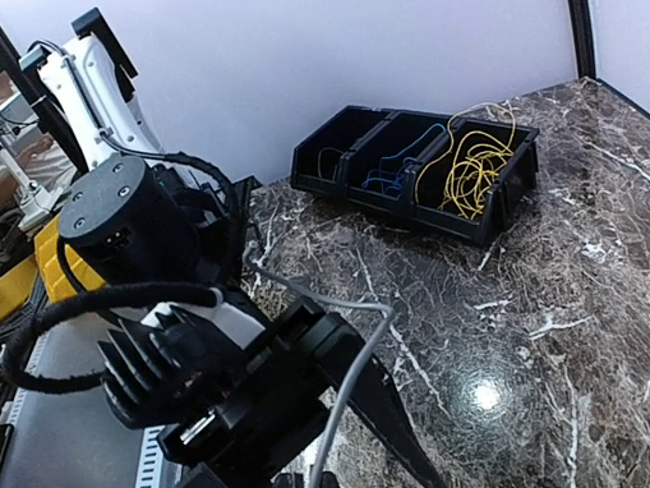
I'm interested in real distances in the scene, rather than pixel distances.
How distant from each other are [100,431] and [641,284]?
0.698 m

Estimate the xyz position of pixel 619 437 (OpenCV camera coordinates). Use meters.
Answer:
(0.258, 0.161, 0.294)

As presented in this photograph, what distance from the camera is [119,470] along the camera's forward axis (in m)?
0.454

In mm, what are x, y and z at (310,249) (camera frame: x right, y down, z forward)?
(-20, 8, 630)

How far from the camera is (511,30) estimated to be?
704 millimetres

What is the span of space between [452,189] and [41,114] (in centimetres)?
74.8

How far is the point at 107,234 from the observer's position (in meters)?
0.186

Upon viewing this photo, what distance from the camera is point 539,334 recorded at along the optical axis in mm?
401

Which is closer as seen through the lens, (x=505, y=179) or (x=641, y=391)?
(x=641, y=391)

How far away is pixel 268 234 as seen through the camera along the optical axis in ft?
2.299

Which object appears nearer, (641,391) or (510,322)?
(641,391)

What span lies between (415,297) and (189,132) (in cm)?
55.2

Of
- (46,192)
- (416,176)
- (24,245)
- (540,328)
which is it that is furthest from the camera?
(24,245)

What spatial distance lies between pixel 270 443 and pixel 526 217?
0.449 metres

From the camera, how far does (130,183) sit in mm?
196

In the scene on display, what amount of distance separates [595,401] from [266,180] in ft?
2.355

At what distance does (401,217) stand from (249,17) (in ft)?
1.421

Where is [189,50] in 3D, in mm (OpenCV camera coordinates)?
(-235, -346, 702)

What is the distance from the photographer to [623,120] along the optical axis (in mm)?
576

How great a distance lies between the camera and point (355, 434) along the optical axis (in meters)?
0.399

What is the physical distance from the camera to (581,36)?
688 mm

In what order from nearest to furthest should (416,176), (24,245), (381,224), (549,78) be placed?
1. (416,176)
2. (381,224)
3. (549,78)
4. (24,245)
